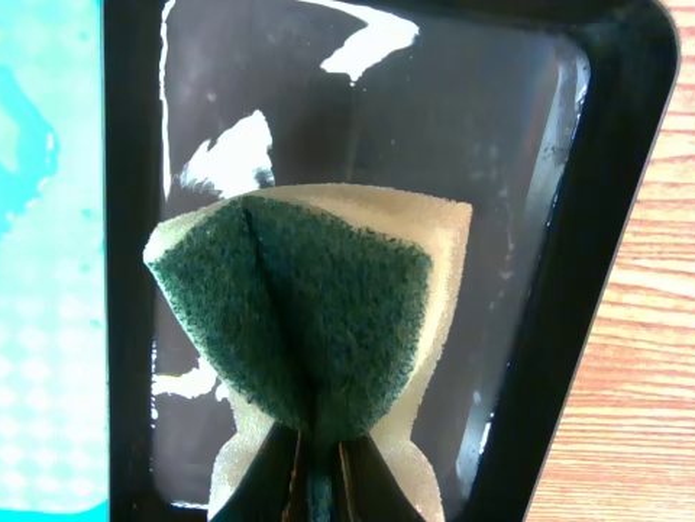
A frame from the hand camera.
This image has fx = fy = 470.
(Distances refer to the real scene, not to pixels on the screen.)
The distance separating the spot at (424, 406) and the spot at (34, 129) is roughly 0.220 metres.
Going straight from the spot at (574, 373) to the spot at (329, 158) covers 0.133 metres.
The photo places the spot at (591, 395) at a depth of 0.248 metres.
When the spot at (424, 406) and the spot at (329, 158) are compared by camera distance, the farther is the spot at (424, 406).
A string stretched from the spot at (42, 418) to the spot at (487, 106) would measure 0.257 metres.
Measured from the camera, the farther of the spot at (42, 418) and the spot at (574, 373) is the spot at (42, 418).
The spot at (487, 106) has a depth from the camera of 0.197 metres.
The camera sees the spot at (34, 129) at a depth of 0.185 metres.
